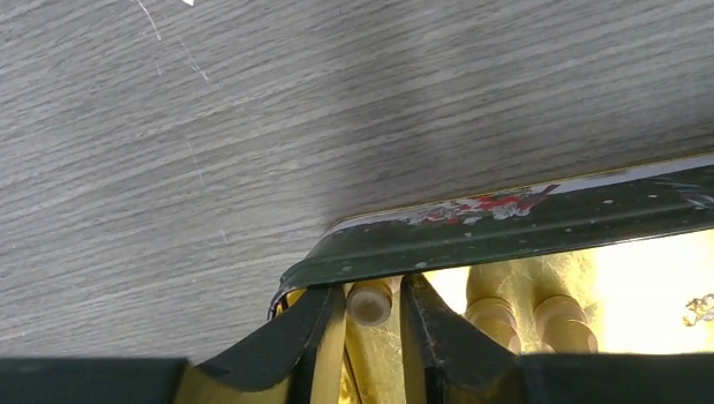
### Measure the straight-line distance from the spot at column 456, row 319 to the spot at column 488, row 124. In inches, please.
Approx. 3.1 inches

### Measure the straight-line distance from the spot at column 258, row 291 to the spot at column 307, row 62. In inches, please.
Approx. 3.4 inches

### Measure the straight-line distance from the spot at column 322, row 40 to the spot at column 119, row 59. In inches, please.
Approx. 2.9 inches

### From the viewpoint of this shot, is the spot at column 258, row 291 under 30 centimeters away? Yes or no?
Yes

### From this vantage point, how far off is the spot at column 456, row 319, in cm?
Approx. 9.8 centimeters

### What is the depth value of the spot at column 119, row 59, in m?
Approx. 0.177 meters

